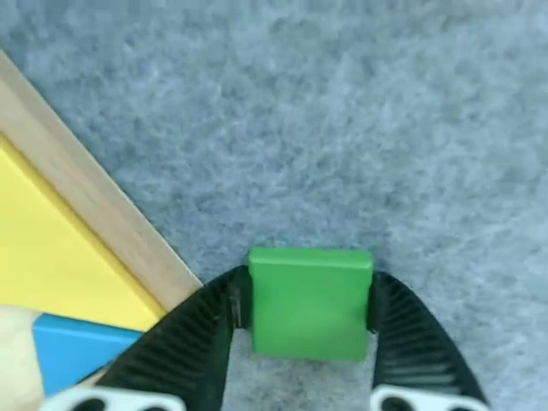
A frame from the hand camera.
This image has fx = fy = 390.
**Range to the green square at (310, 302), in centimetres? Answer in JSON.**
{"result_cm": 11.0}

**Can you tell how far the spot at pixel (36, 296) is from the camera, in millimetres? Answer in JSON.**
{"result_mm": 112}

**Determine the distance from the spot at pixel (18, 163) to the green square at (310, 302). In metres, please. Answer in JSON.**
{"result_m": 0.083}

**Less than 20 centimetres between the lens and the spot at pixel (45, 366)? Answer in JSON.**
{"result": true}

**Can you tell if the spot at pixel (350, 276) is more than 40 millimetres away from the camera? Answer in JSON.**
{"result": true}

